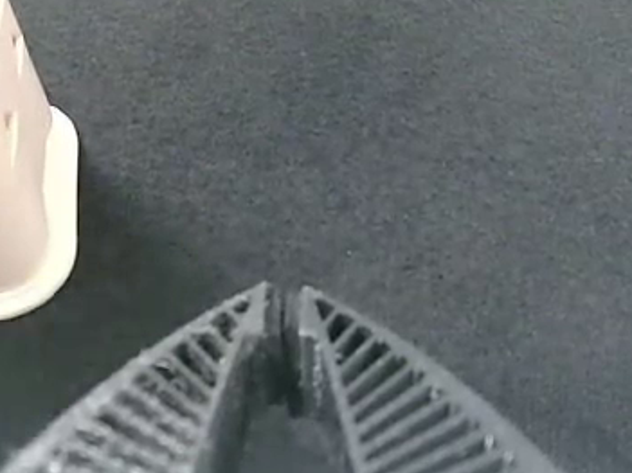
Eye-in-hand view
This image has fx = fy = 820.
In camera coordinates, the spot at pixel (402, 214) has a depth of 22.2 centimeters.
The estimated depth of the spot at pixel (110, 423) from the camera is 10.4 centimeters.
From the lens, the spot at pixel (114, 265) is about 21.7 centimeters away.
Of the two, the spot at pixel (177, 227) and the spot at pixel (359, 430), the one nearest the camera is the spot at pixel (359, 430).
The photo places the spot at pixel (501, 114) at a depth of 24.0 centimeters.
